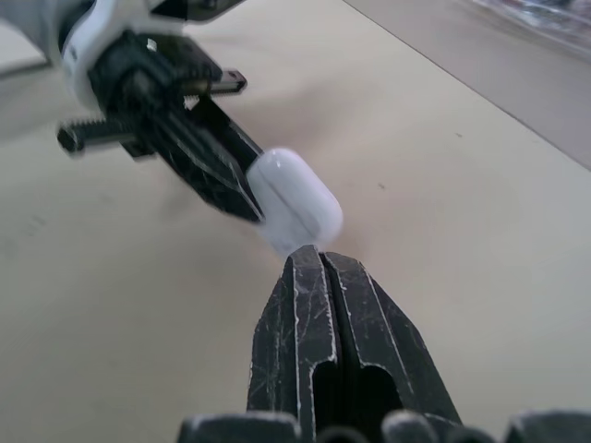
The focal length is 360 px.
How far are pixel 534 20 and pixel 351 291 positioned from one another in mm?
335

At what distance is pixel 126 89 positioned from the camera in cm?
16.3

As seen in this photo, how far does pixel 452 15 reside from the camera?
0.314 metres

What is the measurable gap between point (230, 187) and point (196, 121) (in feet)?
0.120

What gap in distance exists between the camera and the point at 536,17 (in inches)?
11.38

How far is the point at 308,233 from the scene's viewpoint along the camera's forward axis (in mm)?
164

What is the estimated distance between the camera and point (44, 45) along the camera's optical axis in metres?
0.193

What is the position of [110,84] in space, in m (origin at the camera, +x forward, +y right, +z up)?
(0.163, -0.085, 0.063)

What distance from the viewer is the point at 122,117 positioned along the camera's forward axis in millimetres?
169

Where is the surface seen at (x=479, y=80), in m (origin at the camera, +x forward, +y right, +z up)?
(0.274, 0.140, 0.108)

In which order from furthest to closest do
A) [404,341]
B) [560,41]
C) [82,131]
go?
[560,41] → [82,131] → [404,341]

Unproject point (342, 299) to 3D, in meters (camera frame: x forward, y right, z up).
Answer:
(0.071, 0.009, -0.015)

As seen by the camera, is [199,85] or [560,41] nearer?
[199,85]

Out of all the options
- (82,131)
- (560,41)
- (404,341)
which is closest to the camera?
(404,341)

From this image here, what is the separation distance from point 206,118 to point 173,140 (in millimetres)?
37

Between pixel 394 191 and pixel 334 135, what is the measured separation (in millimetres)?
57

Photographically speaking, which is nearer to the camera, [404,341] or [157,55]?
[404,341]

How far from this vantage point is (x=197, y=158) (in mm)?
161

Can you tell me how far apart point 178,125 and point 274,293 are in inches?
4.54

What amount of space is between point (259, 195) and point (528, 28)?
11.31 inches

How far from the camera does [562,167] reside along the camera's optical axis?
0.760 feet

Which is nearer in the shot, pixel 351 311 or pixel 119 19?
pixel 351 311

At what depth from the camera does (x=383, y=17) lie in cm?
31.1
